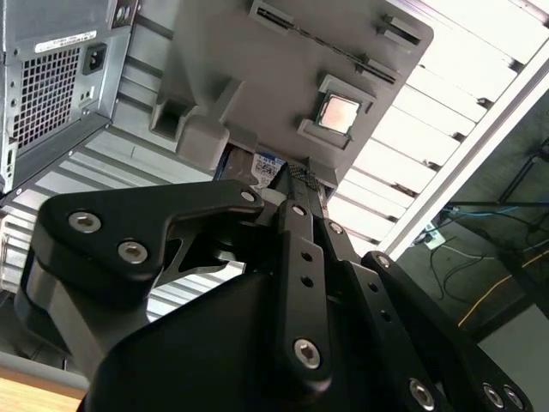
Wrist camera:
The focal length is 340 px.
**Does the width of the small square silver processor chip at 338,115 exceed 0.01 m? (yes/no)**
Yes.

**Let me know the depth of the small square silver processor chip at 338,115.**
~336 mm.

